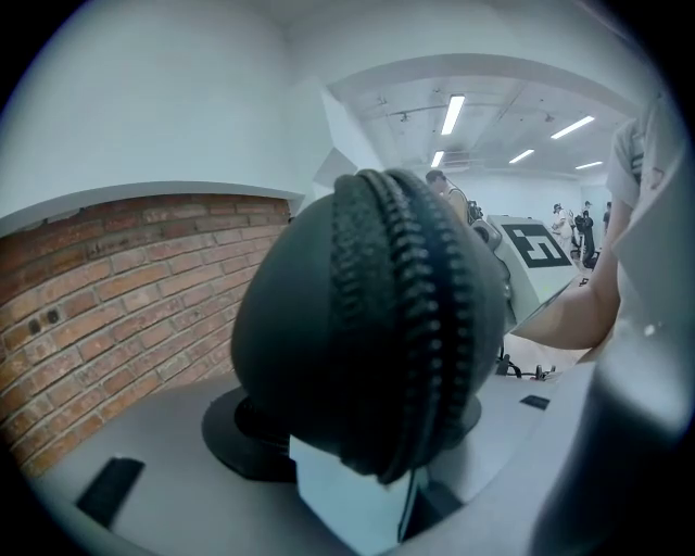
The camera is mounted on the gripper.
For this image, is the camera closer to pixel (241, 162) or not, when compared with pixel (430, 269)? Write 1 for yes and 0 for no.
0
8in — is pixel (203, 297) closer than that to the camera? Write 1 for yes and 0 for no.
0
whats closer to the camera pixel (463, 161) or pixel (290, 197)
Tell me briefly.
Pixel (290, 197) is closest.
Pixel (272, 144) is how far from the camera in inches? Tell me briefly.
It's 24.3in away.
Distance, pixel (272, 144) to pixel (241, 162) in inches? Tell me briefly.
Estimated: 9.2in.
distance camera pixel (250, 215)
Measure in inches. Tell me briefly.
I'd say 26.1in.
Find the real distance, not the image one, between pixel (250, 215) and pixel (203, 297). Measure in inches. Tell me briefly.
Straight line: 16.0in.
